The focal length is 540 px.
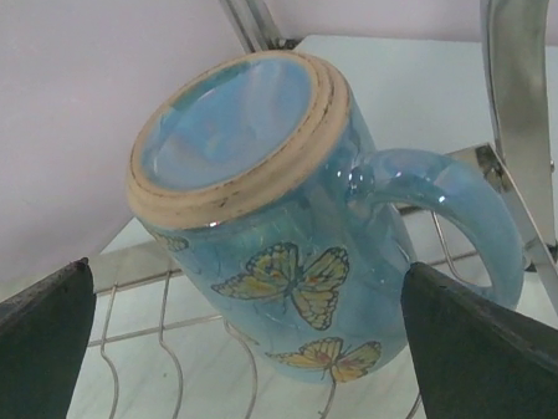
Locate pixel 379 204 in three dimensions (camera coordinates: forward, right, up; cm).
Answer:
(17.3, 3.2, 0.2)

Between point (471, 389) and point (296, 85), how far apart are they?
4.38 inches

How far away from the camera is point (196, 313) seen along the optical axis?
28.9 cm

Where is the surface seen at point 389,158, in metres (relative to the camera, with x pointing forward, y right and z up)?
(0.167, 0.034, 0.016)

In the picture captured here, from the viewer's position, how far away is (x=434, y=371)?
0.404 feet

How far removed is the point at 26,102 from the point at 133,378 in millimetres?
274

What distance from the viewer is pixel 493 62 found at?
0.20m

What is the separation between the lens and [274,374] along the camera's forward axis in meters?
0.25

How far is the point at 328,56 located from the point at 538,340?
438 millimetres

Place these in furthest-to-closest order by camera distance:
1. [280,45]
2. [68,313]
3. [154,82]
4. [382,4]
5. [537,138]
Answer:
[280,45]
[154,82]
[382,4]
[537,138]
[68,313]

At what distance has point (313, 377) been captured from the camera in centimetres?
22.5

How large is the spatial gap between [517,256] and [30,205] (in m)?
0.41

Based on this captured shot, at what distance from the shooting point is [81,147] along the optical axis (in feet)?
1.57

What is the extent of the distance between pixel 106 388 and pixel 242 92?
0.18 metres

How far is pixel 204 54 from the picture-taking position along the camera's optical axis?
1.788 feet

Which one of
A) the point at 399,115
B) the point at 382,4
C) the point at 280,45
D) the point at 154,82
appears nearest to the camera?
the point at 399,115

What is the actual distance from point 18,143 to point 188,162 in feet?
1.07

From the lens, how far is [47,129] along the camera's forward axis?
45.3 cm

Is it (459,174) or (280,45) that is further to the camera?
(280,45)

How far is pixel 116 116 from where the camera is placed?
19.48 inches

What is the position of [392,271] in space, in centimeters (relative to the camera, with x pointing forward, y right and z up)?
(20.1, 4.1, -2.3)

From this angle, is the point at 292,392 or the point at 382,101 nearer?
the point at 292,392

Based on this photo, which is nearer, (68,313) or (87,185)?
(68,313)
